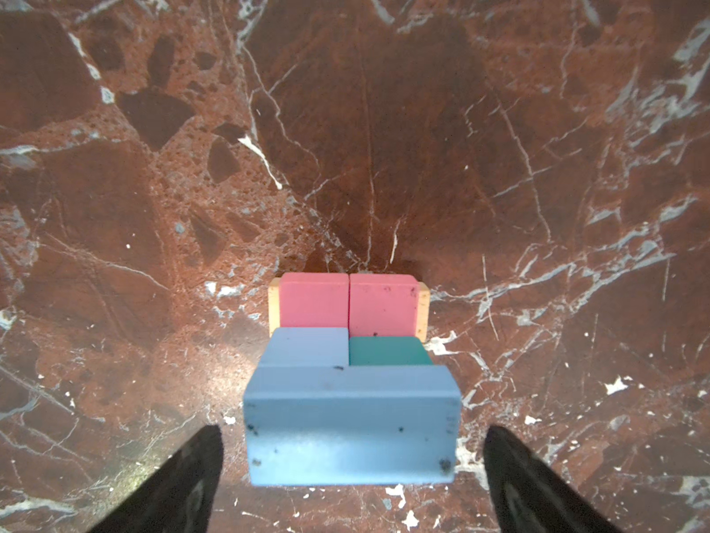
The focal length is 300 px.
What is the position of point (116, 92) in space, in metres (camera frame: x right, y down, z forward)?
(-0.104, -0.071, 0.129)

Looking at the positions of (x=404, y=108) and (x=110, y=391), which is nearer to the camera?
(x=404, y=108)

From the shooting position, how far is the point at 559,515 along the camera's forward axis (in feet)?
0.202

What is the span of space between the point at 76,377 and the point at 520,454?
20.9 cm

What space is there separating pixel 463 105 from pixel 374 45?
0.046 m

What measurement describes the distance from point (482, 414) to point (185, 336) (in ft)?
0.553

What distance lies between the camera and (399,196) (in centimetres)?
14.4

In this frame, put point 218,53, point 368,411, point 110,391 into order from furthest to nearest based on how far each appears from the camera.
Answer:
point 110,391 → point 218,53 → point 368,411

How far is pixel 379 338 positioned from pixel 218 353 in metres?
0.091

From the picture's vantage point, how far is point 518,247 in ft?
0.497

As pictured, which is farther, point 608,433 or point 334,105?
point 608,433

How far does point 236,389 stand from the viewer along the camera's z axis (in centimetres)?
16.3

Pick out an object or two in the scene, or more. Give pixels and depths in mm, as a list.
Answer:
- teal cube [388, 352]: 111 mm
- longer light blue block [349, 424]: 84 mm

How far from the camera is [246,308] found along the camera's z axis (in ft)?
0.502

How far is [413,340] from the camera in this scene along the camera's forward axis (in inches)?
4.80

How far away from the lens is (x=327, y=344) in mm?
110

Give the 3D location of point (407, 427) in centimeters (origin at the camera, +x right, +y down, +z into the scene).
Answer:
(1.5, 4.3, 8.4)

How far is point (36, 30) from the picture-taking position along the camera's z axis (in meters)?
0.123
